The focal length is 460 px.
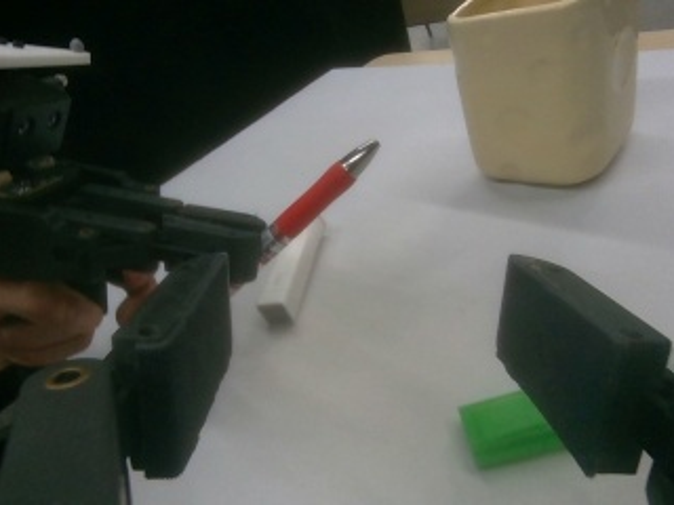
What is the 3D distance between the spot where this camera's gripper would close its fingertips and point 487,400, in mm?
105

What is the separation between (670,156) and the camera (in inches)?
11.07

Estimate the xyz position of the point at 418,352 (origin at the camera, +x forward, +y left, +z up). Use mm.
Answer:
(233, -41, -51)

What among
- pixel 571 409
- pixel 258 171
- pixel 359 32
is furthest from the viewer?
pixel 359 32

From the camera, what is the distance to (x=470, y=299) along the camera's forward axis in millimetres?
248

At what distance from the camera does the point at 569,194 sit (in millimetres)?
286

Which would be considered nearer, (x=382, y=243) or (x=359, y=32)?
(x=382, y=243)

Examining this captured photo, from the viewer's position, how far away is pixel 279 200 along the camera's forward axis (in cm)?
41.3

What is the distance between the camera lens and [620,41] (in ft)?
0.806

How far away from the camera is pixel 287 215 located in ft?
0.633

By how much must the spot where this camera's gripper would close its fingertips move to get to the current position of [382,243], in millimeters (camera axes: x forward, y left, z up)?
(200, -25, 13)

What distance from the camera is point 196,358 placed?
0.076 m

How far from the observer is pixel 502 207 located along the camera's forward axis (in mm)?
299

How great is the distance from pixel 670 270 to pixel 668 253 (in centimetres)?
1.2

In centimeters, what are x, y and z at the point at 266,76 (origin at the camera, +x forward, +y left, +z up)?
(141.6, 22.0, 54.7)

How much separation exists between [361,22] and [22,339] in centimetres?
143.8

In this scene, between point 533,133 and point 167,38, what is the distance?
113.4cm

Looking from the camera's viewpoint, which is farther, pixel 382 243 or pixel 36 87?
pixel 382 243

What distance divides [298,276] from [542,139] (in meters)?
0.167

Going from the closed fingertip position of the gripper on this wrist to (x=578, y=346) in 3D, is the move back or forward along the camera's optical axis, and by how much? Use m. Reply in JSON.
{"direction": "back", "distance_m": 0.036}

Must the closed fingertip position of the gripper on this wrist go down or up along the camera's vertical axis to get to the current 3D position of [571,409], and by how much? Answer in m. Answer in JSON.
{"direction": "down", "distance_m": 0.020}

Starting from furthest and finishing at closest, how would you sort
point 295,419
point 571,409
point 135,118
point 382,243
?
point 135,118, point 382,243, point 295,419, point 571,409

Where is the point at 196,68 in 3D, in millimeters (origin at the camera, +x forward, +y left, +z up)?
(1213, 376, 494)

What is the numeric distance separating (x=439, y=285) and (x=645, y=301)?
0.098 m

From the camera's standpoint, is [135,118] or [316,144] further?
[135,118]

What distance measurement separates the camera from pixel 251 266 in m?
0.196

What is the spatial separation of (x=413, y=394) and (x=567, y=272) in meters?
0.140
